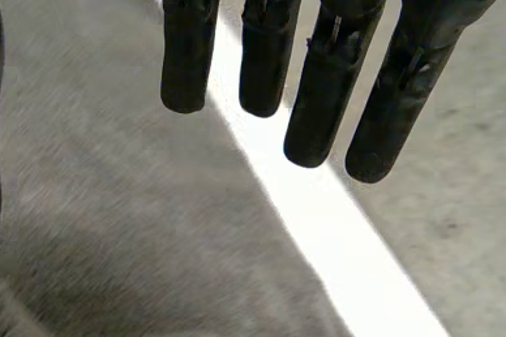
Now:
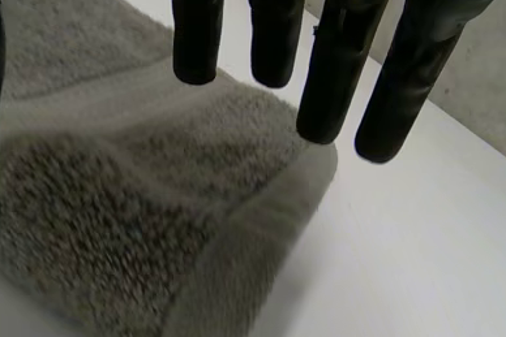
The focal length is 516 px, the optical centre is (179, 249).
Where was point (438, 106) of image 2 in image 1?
out of view
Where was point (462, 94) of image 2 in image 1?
out of view
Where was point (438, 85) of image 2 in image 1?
out of view
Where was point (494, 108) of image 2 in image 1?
out of view
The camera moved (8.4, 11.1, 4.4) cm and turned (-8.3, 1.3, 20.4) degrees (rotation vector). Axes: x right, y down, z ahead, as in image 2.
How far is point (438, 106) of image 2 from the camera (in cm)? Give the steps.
Match in image 1: out of view, so can't triangulate
Estimated depth ≈ 58.3 cm
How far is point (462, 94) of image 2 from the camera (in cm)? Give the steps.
Match in image 1: out of view, so can't triangulate
Estimated depth ≈ 56.9 cm
